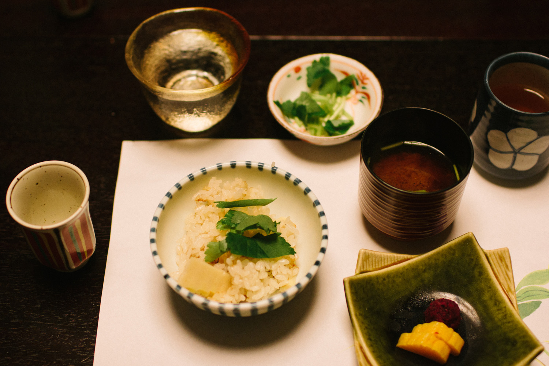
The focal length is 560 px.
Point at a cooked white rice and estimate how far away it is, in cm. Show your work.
Location: (237, 266)
Opposite edges: (196, 193), (275, 291)
Size in the image = √((275 − 196)² + (291 − 193)²) = 126 px
Physical size ≈ 8.2 cm
Depth = focal length × physical size / size in the image = 560 × 8.2 / 126 = 36.4 cm
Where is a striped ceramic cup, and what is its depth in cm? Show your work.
Location: (53, 213)
Opposite edges: (36, 163), (73, 270)
Size in the image = √((73 − 36)² + (270 − 163)²) = 113 px
Physical size ≈ 7.6 cm
Depth = focal length × physical size / size in the image = 560 × 7.6 / 113 = 37.7 cm
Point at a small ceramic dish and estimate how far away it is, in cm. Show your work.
Location: (283, 205)
Opposite edges: (150, 234), (326, 224)
Size in the image = √((326 − 150)² + (234 − 224)²) = 176 px
Physical size ≈ 12.1 cm
Depth = focal length × physical size / size in the image = 560 × 12.1 / 176 = 38.5 cm
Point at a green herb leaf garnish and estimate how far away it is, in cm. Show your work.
Location: (247, 242)
Opposite edges: (208, 242), (288, 243)
Size in the image = √((288 − 208)² + (243 − 242)²) = 80 px
Physical size ≈ 5.1 cm
Depth = focal length × physical size / size in the image = 560 × 5.1 / 80 = 35.7 cm
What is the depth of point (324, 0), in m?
0.60
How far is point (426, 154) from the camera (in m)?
0.40
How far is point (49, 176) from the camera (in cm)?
38.2
